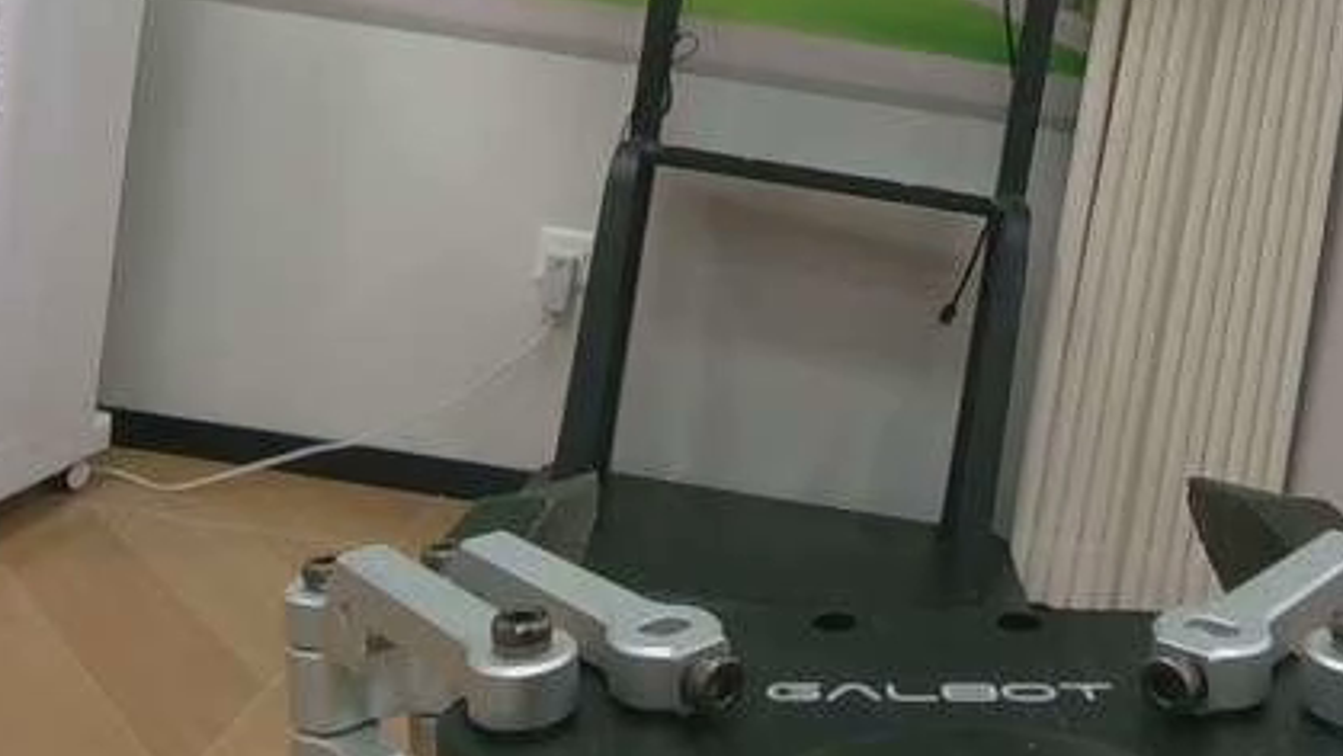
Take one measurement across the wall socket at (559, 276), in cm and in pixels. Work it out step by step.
True span ≈ 13.9 cm
Opposite edges: (553, 319), (568, 227)
Apparent span = sqrt((568 - 553)^2 + (319 - 227)^2) = 93 px
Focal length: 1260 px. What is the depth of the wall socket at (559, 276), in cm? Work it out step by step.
Depth = focal length * true span / apparent span = 1260 * 13.9 / 93 = 188.3 cm
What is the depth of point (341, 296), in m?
1.882
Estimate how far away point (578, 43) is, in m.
1.853
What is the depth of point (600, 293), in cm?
161.5
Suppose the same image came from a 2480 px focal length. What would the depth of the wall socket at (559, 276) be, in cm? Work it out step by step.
Depth = focal length * true span / apparent span = 2480 * 13.9 / 93 = 370.7 cm
